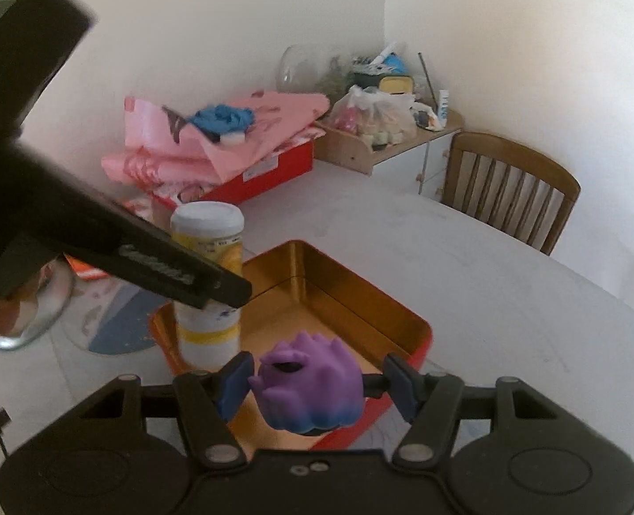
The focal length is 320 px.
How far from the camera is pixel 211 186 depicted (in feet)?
1.260

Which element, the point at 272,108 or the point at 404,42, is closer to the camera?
the point at 272,108

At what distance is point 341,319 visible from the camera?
339 mm

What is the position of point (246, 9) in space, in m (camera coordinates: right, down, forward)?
(-0.160, -0.574, 0.584)

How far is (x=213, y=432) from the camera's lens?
2.41 inches

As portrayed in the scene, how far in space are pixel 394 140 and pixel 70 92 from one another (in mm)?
686

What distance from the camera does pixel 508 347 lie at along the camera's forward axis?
0.309 metres

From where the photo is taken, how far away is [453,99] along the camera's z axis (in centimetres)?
97.6

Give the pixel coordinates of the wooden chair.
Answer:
[508, 184]

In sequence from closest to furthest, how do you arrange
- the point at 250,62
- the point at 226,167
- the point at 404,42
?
the point at 226,167 → the point at 250,62 → the point at 404,42

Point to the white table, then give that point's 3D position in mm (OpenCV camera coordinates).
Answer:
(504, 299), at (237, 49, 367)

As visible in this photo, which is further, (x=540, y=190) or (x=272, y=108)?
(x=540, y=190)

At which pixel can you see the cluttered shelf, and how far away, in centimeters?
[385, 144], 70.6 centimeters

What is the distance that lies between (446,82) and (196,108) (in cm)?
82.6

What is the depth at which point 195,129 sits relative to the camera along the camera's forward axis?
14.28 inches

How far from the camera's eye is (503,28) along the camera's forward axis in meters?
0.722

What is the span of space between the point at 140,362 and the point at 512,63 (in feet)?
3.867

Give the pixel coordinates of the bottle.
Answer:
[208,337]

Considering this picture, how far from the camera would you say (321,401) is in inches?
4.43

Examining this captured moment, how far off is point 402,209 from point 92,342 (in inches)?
19.29

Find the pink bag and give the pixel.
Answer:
(221, 144)

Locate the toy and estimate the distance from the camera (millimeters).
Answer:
(312,385), 114 millimeters

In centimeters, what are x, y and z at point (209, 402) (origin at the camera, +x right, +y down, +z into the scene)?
(-2.7, 3.6, 7.4)
